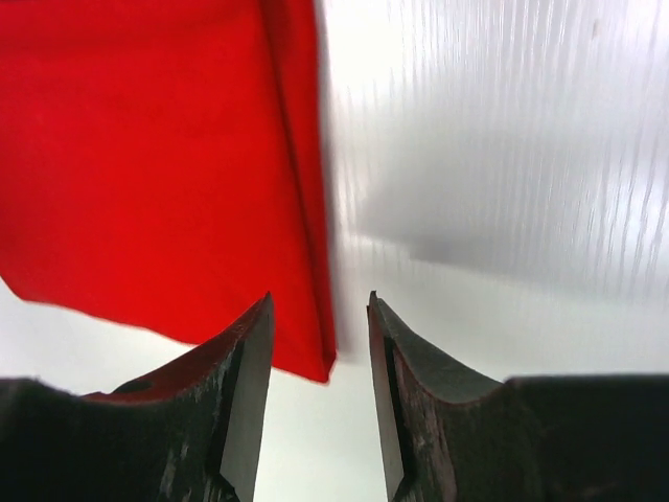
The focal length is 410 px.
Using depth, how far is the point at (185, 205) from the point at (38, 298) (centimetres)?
The distance separating the point at (185, 205) and the point at (38, 298) is roughly 19.7 centimetres.

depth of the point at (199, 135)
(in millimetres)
Looking through the camera, the point at (199, 135) is about 191 millimetres away.

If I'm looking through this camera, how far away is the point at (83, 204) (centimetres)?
Looking through the camera, the point at (83, 204) is about 24.6 centimetres away.

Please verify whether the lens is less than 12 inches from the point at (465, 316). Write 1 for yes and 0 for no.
1

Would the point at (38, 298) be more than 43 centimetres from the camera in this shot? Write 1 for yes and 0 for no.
0

